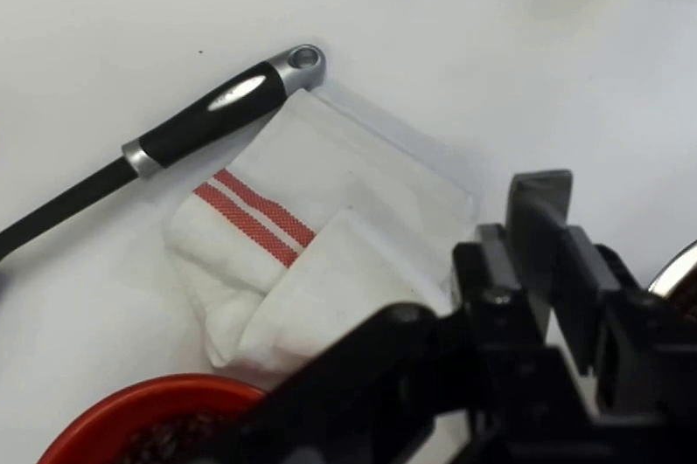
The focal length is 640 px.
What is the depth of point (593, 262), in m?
0.145
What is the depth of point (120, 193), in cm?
38.8
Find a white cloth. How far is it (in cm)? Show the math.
Location: (315, 233)
Opposite edges: (180, 279), (438, 175)
Apparent size = √((438 − 180)² + (279 − 175)²) = 278 px
Actual size ≈ 15.7 cm
Distance = focal length × actual size ÷ apparent size = 640 × 15.7 ÷ 278 = 36.1 cm
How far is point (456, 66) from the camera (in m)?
0.408
